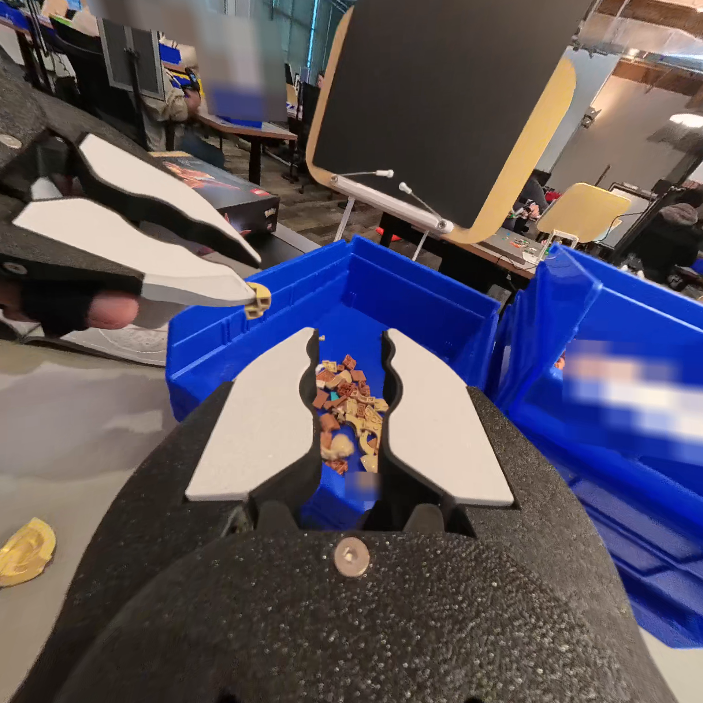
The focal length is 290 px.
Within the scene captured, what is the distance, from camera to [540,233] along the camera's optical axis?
1925 millimetres

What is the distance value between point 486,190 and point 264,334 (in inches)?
14.67

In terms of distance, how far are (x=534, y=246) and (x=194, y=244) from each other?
194.9 centimetres

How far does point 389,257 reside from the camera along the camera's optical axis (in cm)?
39.3

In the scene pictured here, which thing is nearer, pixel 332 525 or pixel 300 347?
pixel 300 347

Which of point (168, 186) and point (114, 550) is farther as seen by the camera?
point (168, 186)

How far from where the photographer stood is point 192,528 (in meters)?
0.06

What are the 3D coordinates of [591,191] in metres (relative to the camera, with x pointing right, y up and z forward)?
(1.026, 0.686, 1.263)

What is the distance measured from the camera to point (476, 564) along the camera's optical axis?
49 mm

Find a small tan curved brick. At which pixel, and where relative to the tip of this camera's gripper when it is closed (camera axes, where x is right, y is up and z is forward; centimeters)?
(259, 300), offset (-5.3, 2.1, 2.7)

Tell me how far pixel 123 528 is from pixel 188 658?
2.8 centimetres

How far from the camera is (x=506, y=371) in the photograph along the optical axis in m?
0.23

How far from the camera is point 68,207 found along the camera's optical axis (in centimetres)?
11.8

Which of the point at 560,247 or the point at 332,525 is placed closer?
the point at 332,525

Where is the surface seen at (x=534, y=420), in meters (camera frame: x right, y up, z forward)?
(0.121, -0.046, 0.196)

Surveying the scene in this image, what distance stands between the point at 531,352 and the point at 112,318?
0.24 m

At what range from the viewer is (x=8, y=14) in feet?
8.15

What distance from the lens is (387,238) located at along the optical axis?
2056mm
